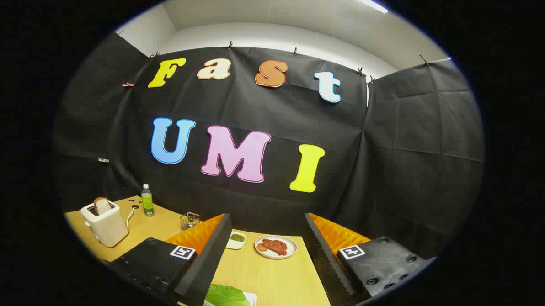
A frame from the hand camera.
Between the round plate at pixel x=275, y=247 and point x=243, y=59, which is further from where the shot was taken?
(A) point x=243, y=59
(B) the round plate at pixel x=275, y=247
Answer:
(A) point x=243, y=59
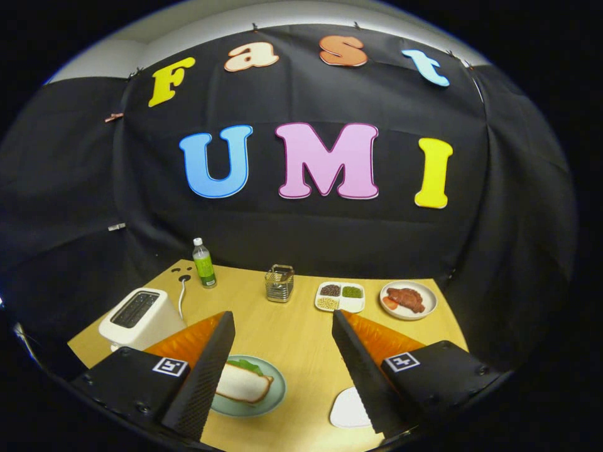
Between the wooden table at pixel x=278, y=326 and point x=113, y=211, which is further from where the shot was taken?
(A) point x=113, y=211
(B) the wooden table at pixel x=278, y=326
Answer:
(A) point x=113, y=211
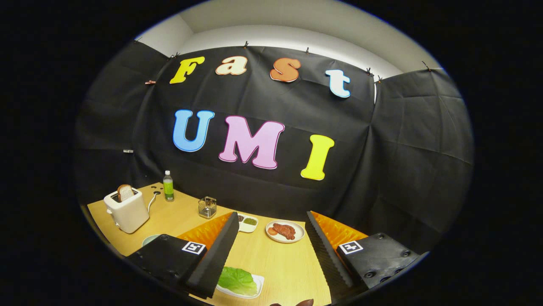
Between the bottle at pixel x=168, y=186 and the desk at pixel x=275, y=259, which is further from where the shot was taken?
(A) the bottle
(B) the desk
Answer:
(A) the bottle
